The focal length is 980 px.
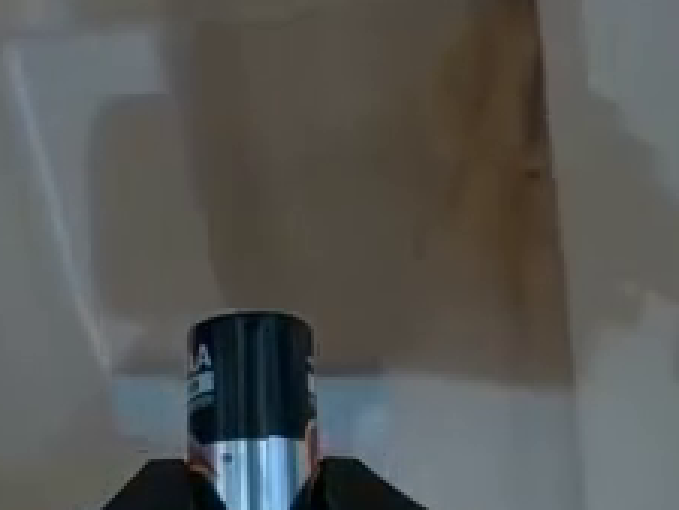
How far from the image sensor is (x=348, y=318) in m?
0.137

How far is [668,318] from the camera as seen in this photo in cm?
13.3

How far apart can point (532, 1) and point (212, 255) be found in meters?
0.051

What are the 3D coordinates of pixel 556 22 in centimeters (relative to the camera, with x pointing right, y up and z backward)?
(2.5, 2.7, -12.6)

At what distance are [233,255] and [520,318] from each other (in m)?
0.039

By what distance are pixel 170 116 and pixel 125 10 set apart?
0.049 ft

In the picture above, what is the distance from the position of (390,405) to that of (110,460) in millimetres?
43

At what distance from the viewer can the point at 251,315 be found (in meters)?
0.093

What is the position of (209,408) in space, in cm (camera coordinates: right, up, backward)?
(-1.2, -1.4, -9.1)

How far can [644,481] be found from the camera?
0.138 meters

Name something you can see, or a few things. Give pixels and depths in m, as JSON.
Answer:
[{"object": "sharp battery", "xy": [245, 502], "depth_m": 0.088}]

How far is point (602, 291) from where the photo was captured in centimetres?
13.3

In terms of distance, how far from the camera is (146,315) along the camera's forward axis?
0.139 m

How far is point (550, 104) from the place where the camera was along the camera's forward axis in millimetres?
128

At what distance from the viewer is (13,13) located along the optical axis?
0.131 metres
